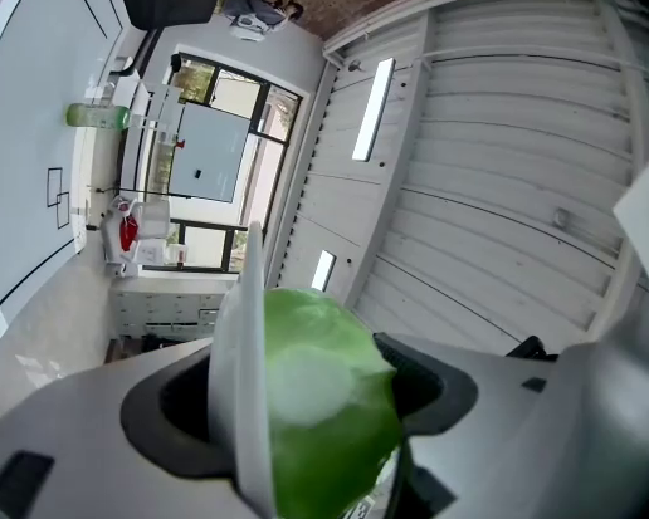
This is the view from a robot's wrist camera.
depth margin the surface at column 269, row 201 over the surface at column 414, row 121 (m) = 1.84
depth margin the surface at column 225, row 282 over the surface at column 347, row 272 (m) = 0.83
depth margin the surface at column 167, row 140 over the surface at column 156, row 221 (m) = 0.45
depth of the surface at column 400, row 230 (m) = 1.75
estimated 3D distance, the surface at column 347, row 272 to the surface at column 269, row 201 (m) = 2.05
the surface at column 225, row 282–the surface at column 156, row 221 distance (m) = 1.81
